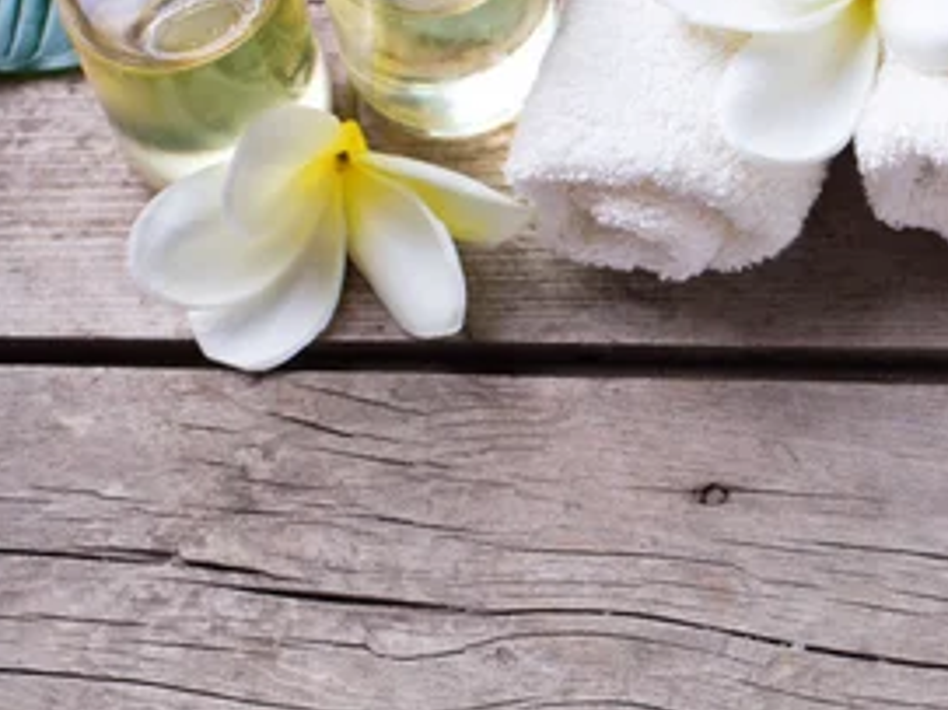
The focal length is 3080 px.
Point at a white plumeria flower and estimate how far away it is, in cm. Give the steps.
Pixel: (306, 239)
Edges: (127, 260), (529, 215)
Apparent size = √((529 − 127)² + (260 − 215)²) = 405 px
Real size ≈ 7.8 cm
Depth = focal length × real size / apparent size = 3080 × 7.8 / 405 = 59.3 cm
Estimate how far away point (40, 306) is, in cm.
62.7
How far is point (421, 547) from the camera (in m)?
0.610
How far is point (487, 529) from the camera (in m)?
0.610
